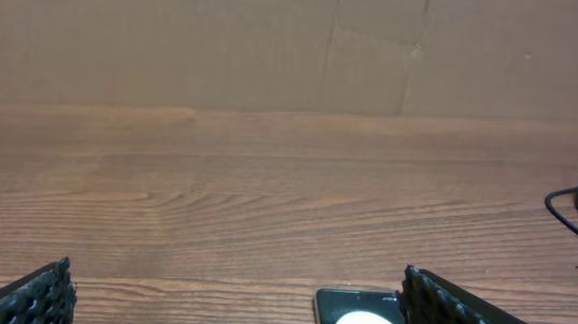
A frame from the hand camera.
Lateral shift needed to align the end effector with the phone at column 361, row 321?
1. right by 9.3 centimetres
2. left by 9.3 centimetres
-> 1. right by 9.3 centimetres
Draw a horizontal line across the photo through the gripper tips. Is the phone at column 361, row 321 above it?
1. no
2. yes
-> 1. no
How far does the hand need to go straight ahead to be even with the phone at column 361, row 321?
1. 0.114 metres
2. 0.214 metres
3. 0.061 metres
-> 1. 0.114 metres
